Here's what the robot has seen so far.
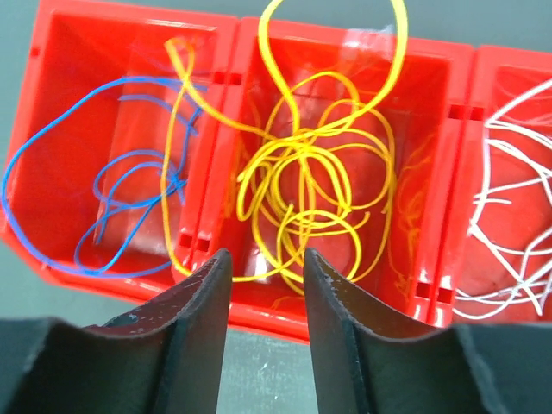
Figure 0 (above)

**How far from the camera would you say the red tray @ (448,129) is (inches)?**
Its depth is about 6.4 in.

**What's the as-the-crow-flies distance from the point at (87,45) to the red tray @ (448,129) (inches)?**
I'd say 8.8 in.

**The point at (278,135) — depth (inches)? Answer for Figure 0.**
Depth: 9.7 in.

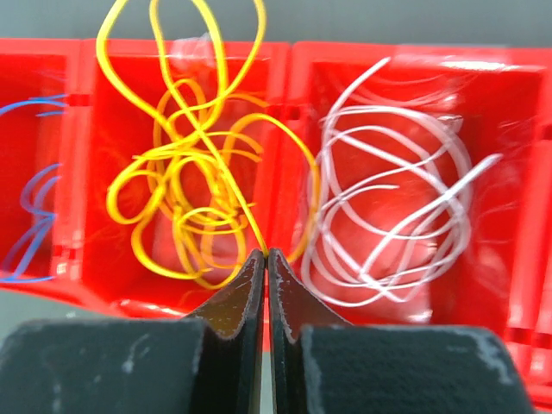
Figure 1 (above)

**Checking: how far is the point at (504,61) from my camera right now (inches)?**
About 5.6 in.

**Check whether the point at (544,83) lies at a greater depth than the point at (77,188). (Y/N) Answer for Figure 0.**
N

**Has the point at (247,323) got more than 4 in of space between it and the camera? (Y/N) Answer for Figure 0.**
Y

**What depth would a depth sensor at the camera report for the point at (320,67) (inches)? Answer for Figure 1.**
6.5 in, roughly.

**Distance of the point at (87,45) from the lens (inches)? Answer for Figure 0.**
Maybe 8.6 in.

